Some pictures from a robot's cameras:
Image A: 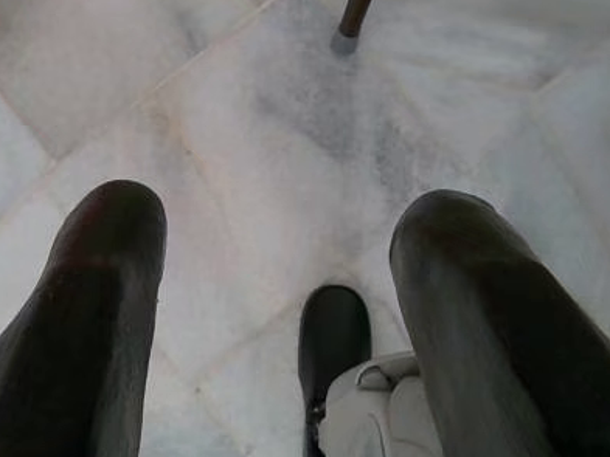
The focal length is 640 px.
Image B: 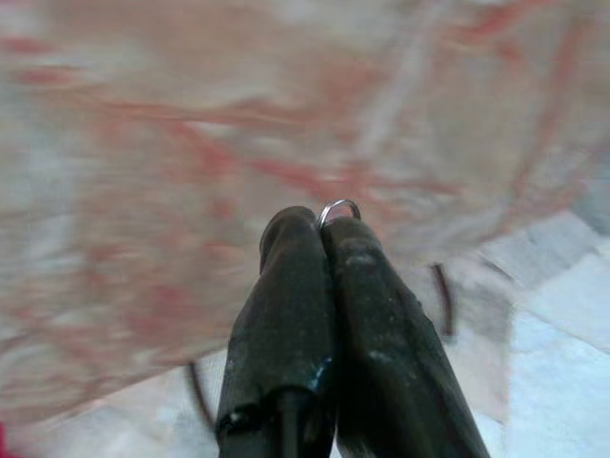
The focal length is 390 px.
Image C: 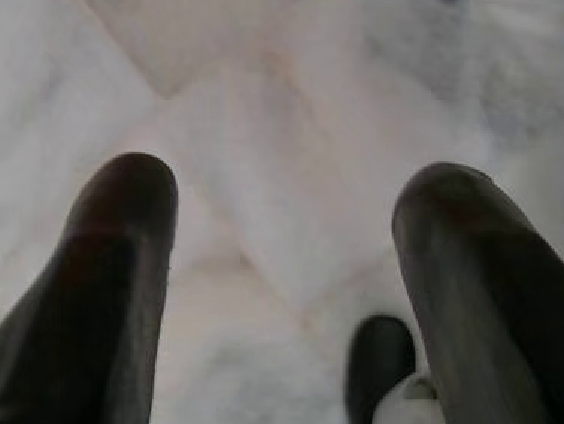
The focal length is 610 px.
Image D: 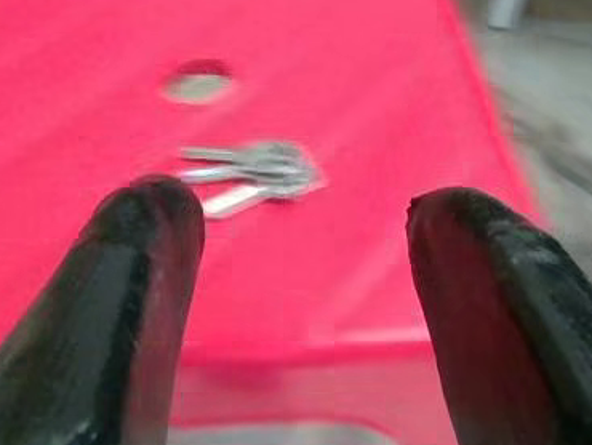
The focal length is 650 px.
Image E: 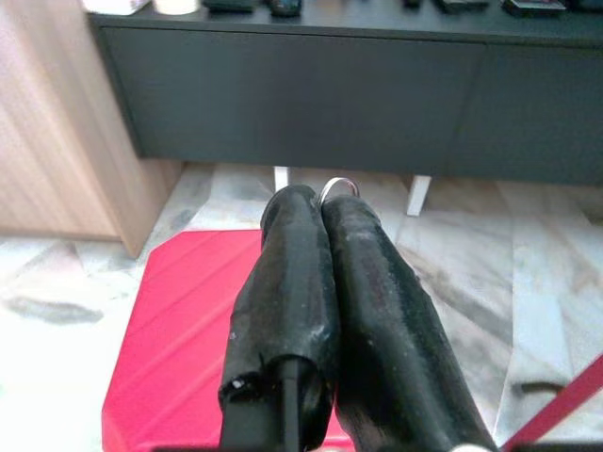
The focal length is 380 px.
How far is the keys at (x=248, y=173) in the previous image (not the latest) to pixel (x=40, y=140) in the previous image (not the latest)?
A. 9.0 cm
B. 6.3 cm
A. 9.0 cm
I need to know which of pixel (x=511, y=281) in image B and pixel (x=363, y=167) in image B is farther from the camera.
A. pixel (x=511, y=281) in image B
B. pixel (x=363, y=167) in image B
A. pixel (x=511, y=281) in image B
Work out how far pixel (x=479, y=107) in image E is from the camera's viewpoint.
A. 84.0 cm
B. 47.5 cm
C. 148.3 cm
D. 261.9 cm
A. 84.0 cm
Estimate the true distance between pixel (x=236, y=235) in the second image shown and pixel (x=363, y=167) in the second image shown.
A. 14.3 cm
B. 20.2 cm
A. 14.3 cm
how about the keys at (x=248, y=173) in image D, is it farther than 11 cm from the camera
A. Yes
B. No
A. Yes
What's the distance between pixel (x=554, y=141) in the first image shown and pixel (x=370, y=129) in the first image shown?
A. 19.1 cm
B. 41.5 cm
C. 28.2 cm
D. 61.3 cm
A. 19.1 cm
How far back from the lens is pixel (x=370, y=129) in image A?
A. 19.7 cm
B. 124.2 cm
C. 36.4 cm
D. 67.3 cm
D. 67.3 cm
